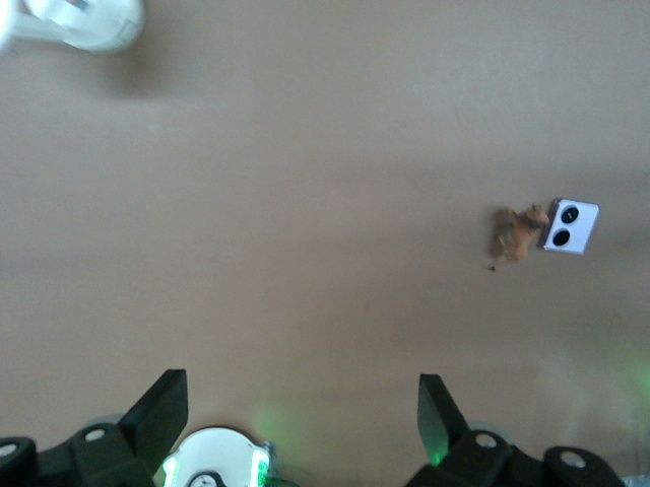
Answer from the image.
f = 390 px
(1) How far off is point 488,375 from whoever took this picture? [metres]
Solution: The camera is 0.743 metres from point 488,375.
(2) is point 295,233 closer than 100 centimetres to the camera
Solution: Yes.
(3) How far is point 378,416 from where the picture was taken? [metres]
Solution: Close to 0.743 metres.
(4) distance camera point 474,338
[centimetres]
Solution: It's about 71.3 centimetres away.
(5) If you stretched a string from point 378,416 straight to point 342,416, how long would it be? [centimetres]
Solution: About 6.8 centimetres.
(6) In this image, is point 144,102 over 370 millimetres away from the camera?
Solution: Yes.
